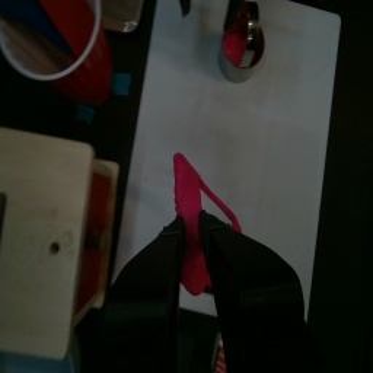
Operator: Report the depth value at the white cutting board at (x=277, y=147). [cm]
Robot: 31.7 cm.
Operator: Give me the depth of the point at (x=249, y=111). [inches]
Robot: 12.5 in, roughly.
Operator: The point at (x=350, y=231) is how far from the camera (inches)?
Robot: It's roughly 12.9 in from the lens.
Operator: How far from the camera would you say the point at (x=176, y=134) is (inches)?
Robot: 12.3 in from the camera.
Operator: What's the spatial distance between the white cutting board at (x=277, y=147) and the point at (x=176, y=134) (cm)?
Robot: It's about 14.1 cm.
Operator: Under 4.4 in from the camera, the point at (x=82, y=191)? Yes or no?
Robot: no
